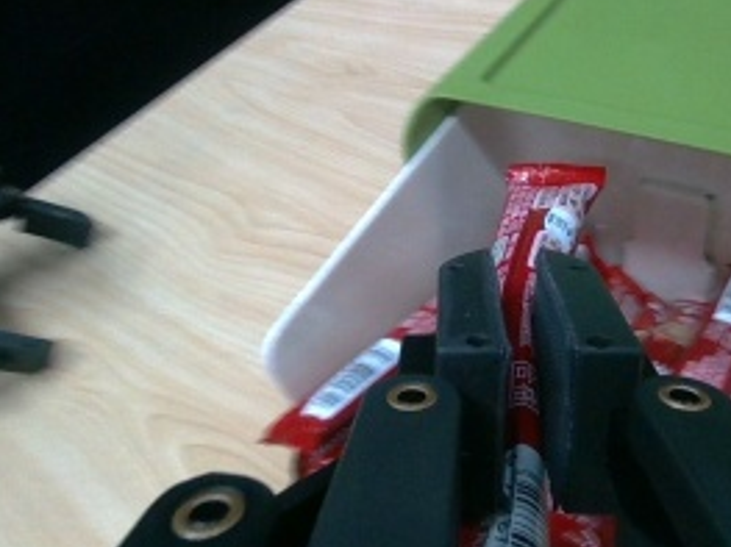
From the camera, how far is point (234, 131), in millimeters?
458 mm

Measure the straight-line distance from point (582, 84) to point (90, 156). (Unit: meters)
0.421 m

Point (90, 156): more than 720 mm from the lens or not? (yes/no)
no

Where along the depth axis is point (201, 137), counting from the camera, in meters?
0.467 m

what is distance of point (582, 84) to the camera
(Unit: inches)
6.9 in

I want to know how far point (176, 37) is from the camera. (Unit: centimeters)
84.0 cm

